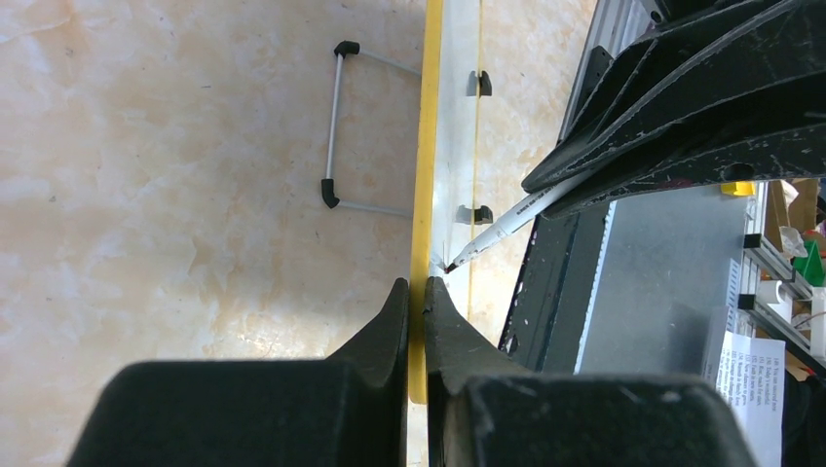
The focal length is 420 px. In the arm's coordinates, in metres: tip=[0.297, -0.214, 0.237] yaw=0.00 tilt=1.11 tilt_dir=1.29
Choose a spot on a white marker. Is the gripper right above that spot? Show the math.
White marker: at (543, 198)
Going straight down, the gripper lands at: (283, 297)
Gap right in the image ≈ 0.067 m
Gap up in the image ≈ 0.042 m
Image right, in the arm's axes = (cos(yaw), sin(yaw)) = (cos(0.00), sin(0.00)) = (1.000, 0.000)
Image up, in the arm's axes = (-sin(yaw), cos(yaw)) = (0.000, 1.000)
Move = gap right × image right + gap up × image up = 0.067 × (1.000, 0.000) + 0.042 × (0.000, 1.000) = (0.067, 0.042) m
Target = tip + move = (0.297, -0.214) + (0.067, 0.042) = (0.364, -0.172) m
Distance to move = √(0.067² + 0.042²) = 0.079 m
Lined up (within 0.02 m)? 0.079 ≥ 0.02, so no
